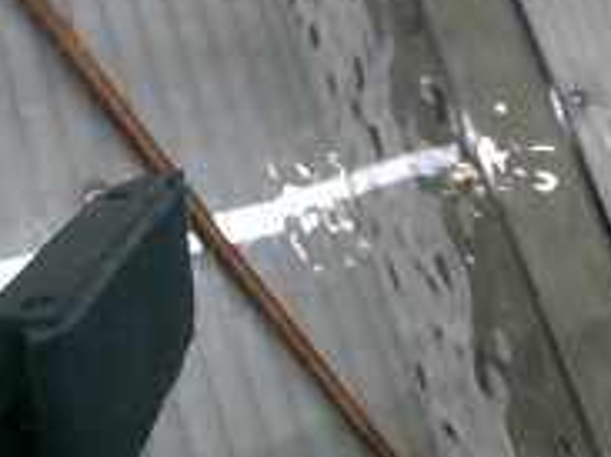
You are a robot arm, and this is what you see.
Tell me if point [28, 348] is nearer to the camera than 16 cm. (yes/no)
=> yes
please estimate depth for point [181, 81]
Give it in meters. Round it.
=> 0.23 m
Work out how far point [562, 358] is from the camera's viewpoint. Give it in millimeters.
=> 156 mm
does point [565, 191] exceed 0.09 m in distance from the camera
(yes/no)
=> yes
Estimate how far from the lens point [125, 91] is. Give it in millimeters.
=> 223 mm
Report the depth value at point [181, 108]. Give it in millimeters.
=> 227 mm
